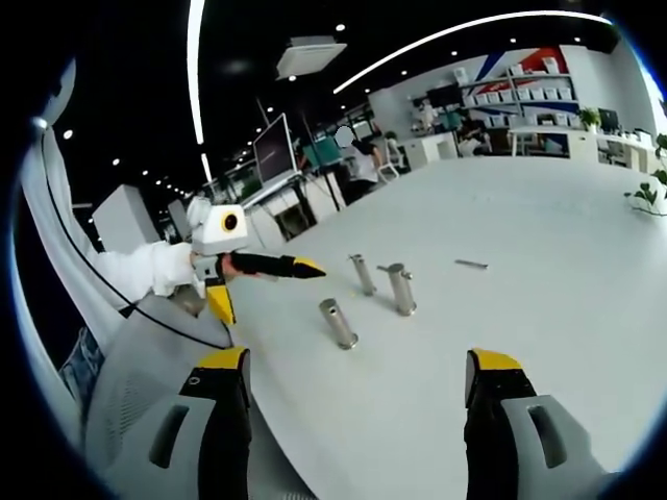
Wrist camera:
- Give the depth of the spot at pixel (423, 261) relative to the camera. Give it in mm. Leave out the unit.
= 336
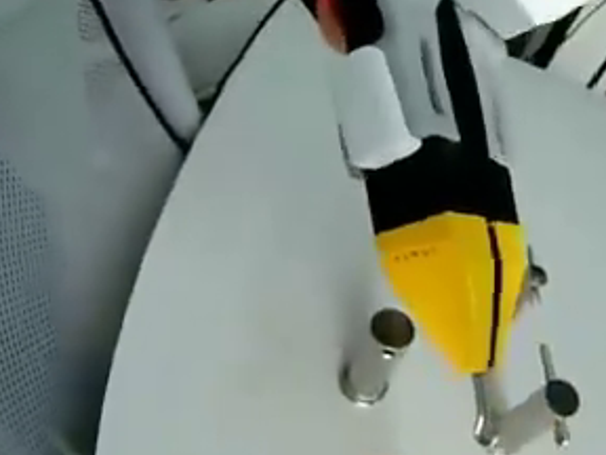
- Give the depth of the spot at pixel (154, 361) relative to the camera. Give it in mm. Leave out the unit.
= 222
